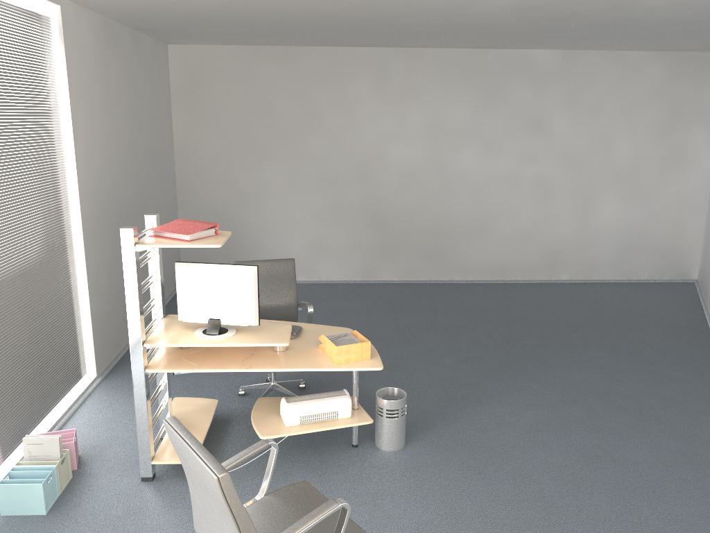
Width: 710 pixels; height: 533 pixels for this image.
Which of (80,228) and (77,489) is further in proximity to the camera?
(80,228)

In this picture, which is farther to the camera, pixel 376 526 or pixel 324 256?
pixel 324 256

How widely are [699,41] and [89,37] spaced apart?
20.2ft

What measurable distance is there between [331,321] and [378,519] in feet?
11.1

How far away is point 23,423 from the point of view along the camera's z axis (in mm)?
4028

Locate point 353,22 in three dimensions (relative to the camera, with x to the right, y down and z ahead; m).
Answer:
(-0.02, -2.20, 5.55)

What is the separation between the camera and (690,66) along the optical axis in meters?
7.77

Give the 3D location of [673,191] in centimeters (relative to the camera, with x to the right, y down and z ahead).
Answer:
(422, -99, 815)

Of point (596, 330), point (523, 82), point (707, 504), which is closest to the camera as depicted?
point (707, 504)

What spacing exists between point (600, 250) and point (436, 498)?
5694 millimetres

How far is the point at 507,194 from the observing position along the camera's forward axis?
8056mm

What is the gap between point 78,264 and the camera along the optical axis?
16.1ft

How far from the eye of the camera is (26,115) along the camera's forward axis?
4.07 meters

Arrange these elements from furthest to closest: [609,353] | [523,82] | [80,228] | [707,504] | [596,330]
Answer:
[523,82] > [596,330] > [609,353] > [80,228] > [707,504]

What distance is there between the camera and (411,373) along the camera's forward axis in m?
5.35

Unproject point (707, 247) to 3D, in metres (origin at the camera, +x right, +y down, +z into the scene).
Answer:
(4.45, -0.24, 7.76)

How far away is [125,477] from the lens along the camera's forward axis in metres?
3.79

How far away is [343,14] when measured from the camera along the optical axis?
5096 mm

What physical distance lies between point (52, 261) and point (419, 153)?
478 centimetres

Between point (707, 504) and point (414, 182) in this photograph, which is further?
point (414, 182)

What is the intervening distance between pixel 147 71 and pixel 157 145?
0.82 m

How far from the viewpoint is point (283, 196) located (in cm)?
793

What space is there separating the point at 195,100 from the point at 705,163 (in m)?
6.63
